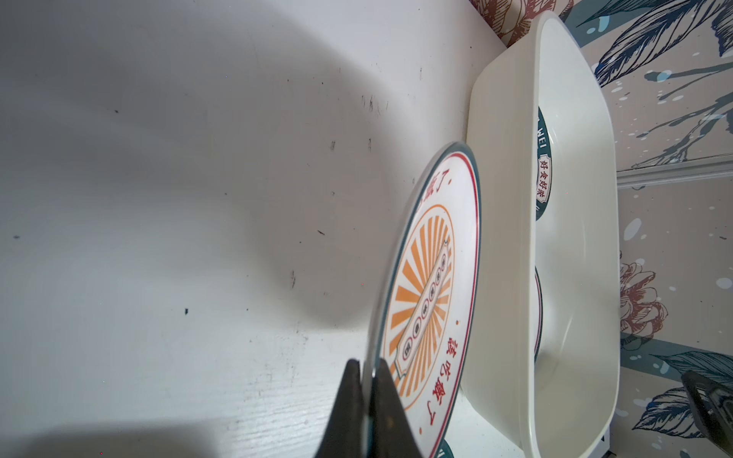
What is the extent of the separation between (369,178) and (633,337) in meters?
0.937

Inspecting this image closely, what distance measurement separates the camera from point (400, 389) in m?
0.135

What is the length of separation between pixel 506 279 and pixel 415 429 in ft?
0.485

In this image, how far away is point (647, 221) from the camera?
73.3cm

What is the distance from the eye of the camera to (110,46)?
139mm

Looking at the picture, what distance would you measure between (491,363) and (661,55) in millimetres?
565

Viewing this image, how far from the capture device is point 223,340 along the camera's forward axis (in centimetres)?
16.4

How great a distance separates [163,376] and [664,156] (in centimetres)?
108.5

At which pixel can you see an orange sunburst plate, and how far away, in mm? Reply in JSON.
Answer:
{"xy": [432, 278], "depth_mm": 161}

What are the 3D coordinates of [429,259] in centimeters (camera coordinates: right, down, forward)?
(3.9, 2.0, 15.5)

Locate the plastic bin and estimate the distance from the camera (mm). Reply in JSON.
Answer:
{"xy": [504, 237], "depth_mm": 244}

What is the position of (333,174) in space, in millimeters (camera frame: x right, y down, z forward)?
(-27, -39, 217)

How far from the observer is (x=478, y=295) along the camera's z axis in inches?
10.16

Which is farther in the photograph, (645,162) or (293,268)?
(645,162)

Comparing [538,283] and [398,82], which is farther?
[538,283]

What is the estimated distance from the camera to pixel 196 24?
0.163 m

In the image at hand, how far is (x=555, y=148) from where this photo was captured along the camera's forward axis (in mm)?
473

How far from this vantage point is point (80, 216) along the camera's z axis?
130mm

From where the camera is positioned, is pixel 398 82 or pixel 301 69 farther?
pixel 398 82
